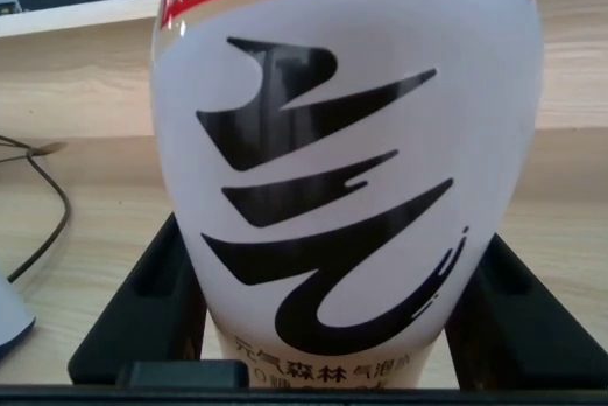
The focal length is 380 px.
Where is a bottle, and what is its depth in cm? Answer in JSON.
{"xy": [347, 95], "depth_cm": 5.4}
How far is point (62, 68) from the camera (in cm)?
49.3
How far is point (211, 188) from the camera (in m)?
0.066
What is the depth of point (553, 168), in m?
0.305
